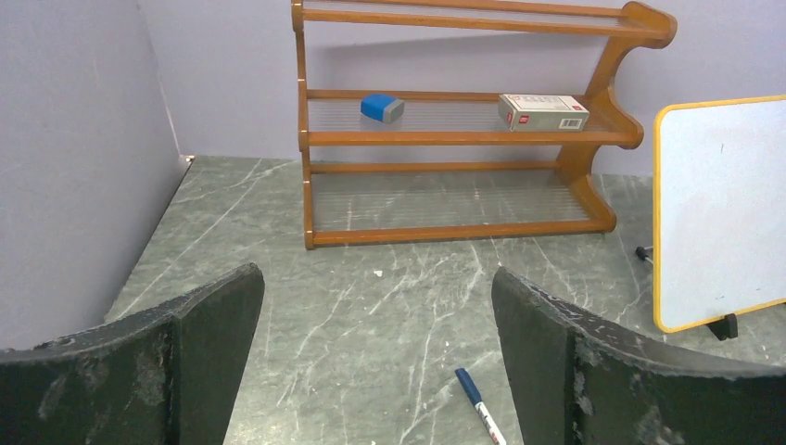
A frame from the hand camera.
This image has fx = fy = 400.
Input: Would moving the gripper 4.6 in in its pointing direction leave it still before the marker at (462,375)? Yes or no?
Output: No
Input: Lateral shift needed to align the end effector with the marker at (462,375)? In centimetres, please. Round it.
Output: Right: 8 cm
